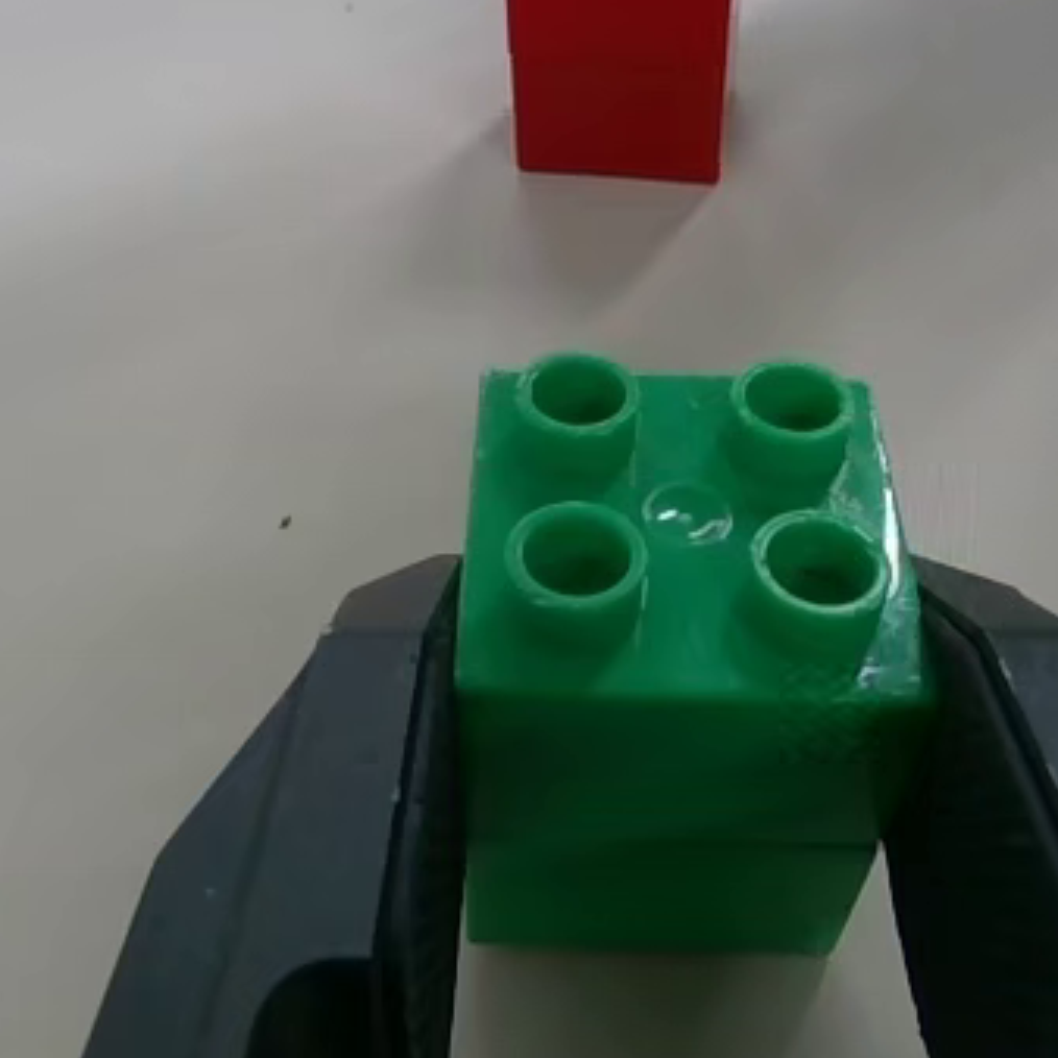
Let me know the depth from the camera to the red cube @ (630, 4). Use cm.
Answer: 17.1 centimeters
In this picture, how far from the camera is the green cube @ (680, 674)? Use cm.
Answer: 7.8 centimeters
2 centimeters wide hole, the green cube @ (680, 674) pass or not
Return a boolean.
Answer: False
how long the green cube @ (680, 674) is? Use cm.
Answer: 4.5 centimeters
